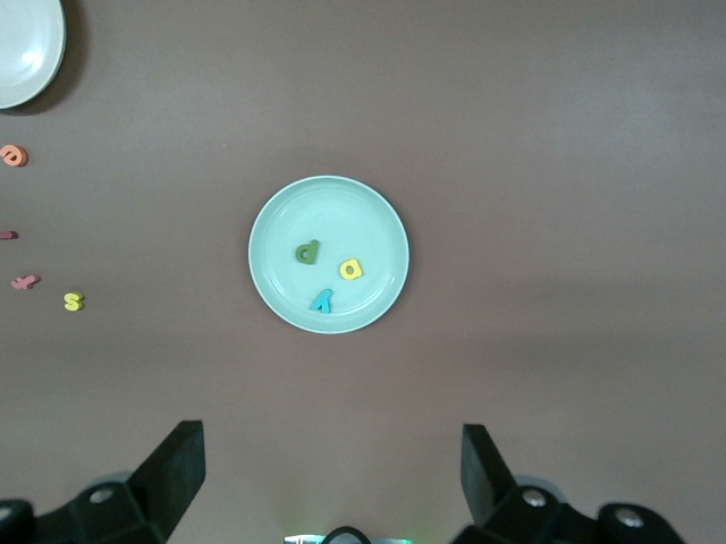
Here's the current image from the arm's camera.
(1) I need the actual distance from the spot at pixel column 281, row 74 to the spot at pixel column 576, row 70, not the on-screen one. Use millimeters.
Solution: 348 mm
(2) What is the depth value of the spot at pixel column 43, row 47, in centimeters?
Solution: 51.1 cm
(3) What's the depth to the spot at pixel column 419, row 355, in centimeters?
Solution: 59.2 cm
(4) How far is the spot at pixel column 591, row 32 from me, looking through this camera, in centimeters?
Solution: 50.1 cm
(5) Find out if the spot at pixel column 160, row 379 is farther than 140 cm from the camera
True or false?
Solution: false
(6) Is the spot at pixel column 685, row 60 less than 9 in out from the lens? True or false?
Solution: false
